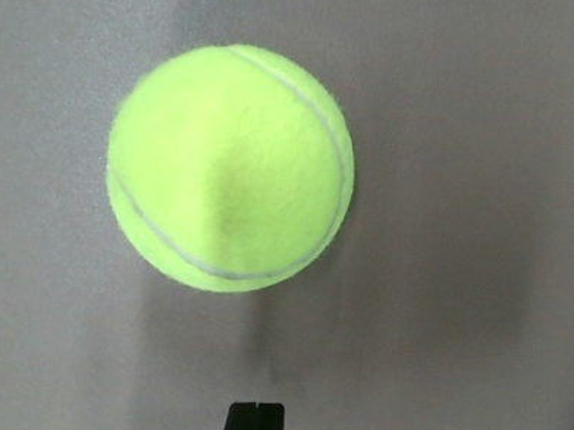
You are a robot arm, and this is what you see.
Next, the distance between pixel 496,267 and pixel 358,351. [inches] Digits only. 2.1
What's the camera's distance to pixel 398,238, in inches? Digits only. 7.1
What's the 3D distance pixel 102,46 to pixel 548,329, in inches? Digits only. 6.6
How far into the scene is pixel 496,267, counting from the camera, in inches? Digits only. 7.2
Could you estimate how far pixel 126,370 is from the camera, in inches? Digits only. 7.2
